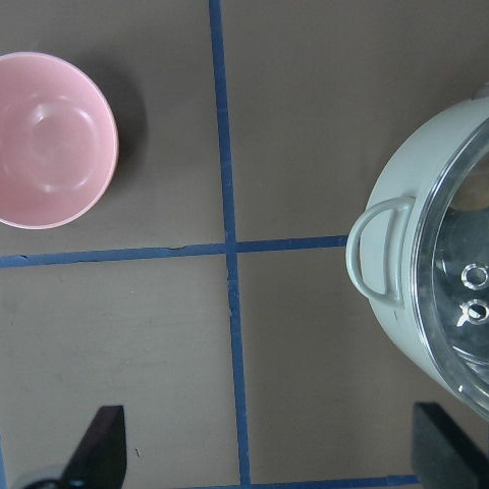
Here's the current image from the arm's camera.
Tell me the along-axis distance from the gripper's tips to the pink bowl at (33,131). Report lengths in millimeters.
264
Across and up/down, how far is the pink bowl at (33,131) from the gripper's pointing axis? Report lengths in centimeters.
left: 18.3 / up: 13.0
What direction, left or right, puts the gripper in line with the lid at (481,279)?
right
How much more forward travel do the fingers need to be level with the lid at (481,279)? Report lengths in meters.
0.226
